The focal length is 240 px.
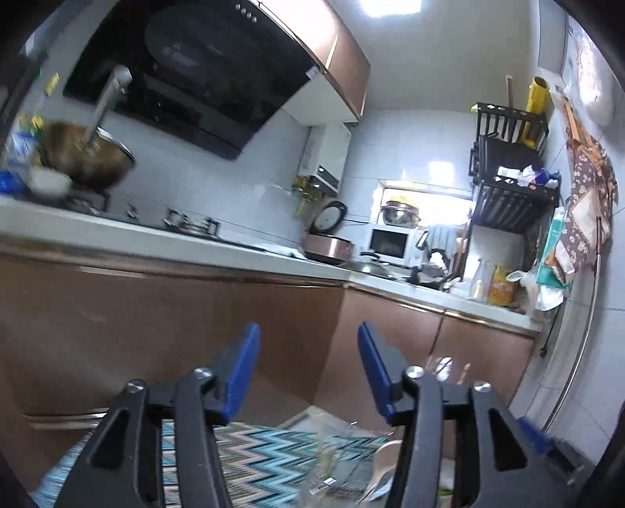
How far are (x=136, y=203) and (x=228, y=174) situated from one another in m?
0.48

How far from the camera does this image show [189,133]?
78.5 centimetres

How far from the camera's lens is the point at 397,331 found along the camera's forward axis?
0.92m

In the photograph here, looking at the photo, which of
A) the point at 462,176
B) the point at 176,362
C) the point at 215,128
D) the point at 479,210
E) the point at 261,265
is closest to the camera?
the point at 176,362

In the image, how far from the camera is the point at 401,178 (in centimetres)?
155.2

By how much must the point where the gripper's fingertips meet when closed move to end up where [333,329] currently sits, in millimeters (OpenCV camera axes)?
(111, 266, 928)

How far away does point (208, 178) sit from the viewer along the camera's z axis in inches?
38.92

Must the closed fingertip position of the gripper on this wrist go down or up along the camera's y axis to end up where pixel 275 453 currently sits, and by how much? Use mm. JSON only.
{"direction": "down", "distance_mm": 308}

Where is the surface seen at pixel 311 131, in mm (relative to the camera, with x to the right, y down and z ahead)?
(15, -888, 1441)

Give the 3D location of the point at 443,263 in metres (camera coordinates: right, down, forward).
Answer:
(0.783, 0.005, 1.239)

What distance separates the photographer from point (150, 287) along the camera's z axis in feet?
1.21

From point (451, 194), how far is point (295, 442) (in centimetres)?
165.6

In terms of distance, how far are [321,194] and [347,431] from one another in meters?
1.46

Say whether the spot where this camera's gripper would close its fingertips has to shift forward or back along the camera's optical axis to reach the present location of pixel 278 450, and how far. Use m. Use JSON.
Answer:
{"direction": "forward", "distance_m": 0.207}

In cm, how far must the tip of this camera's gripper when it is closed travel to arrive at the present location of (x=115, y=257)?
36.4

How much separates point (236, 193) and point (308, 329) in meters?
0.76

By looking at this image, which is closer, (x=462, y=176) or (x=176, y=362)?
(x=176, y=362)

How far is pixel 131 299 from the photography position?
0.34 metres

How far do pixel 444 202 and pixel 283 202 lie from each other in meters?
1.10

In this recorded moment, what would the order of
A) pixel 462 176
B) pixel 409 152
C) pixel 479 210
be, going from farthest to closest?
pixel 409 152, pixel 462 176, pixel 479 210

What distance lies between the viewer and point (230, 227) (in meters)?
1.16

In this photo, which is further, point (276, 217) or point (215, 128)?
point (276, 217)

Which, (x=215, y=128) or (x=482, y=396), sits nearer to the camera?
(x=482, y=396)

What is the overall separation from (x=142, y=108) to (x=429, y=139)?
5.799 ft

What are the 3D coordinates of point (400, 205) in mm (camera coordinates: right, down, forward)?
(609, -387, 1495)

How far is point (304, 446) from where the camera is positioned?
36.1 cm

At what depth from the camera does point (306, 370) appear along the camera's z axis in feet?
3.07
